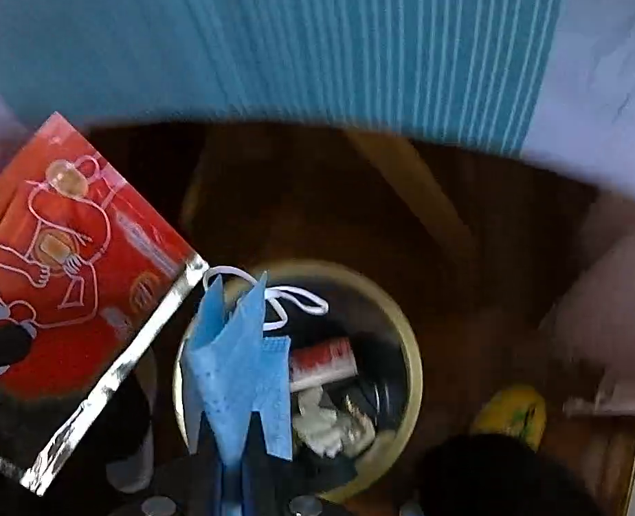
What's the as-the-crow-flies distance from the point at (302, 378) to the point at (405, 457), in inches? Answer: Best guess: 8.0 in.
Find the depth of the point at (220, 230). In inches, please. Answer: That's 29.1 in.
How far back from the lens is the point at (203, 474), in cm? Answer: It's roughly 8.3 cm from the lens.
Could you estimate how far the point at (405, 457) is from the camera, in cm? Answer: The point at (405, 457) sits about 56.0 cm away.
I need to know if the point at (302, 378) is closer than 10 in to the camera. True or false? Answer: False.
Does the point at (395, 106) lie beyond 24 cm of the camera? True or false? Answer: False.
